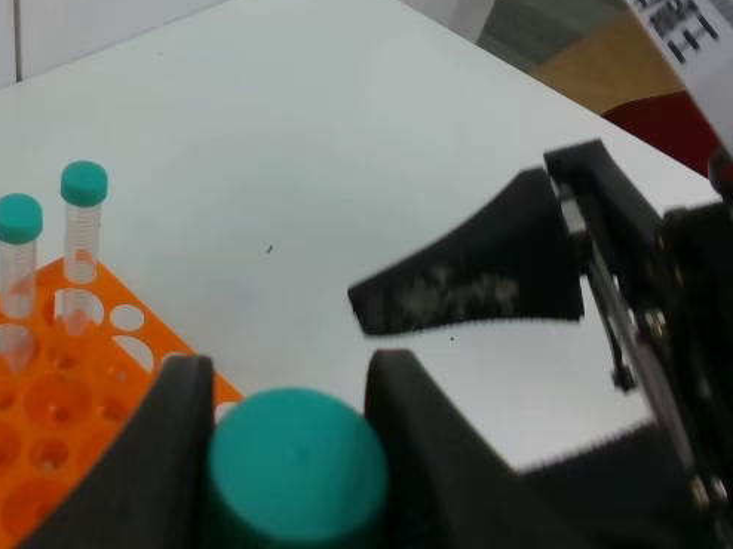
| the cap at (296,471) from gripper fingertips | 2.2 centimetres |
